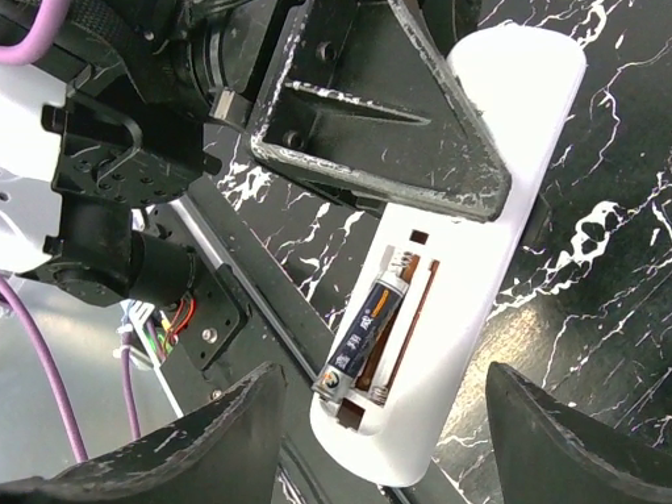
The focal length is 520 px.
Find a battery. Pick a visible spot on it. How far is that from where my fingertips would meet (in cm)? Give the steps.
Where the fingertips would meet: at (386, 376), depth: about 14.9 cm
Battery: at (345, 363), depth: about 15.4 cm
Ahead = object depth - fingertip depth = 15.4 - 14.9 = 0.5 cm
Right of the fingertips: about -1.3 cm
Down from the fingertips: about -0.3 cm
Straight-line distance = sqrt(ahead^2 + right^2 + down^2) = sqrt(0.5^2 + (-1.3)^2 + (-0.3)^2) = 1.4 cm
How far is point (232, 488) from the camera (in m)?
0.097
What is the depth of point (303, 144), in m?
0.165
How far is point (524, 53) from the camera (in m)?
0.146
